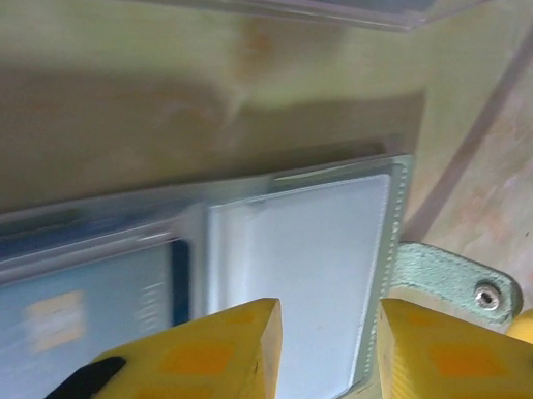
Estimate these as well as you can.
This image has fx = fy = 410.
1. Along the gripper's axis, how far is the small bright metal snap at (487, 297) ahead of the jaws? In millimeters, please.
About 42 millimeters, forward only.
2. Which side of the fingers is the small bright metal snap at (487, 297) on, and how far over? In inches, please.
Just about 2.4 inches to the right.
